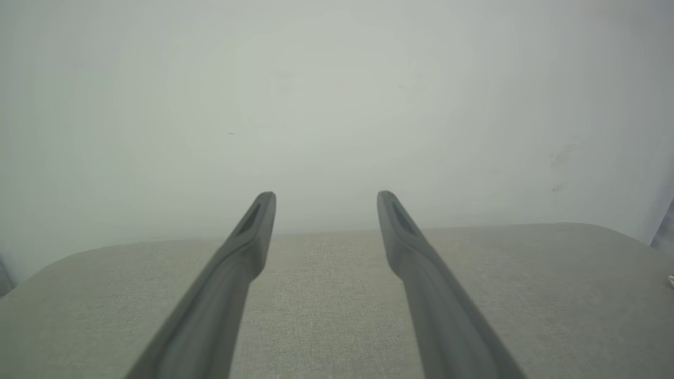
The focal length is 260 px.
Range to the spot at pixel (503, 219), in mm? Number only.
706
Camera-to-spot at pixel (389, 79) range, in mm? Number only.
551
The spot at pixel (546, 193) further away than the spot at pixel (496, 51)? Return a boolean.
True
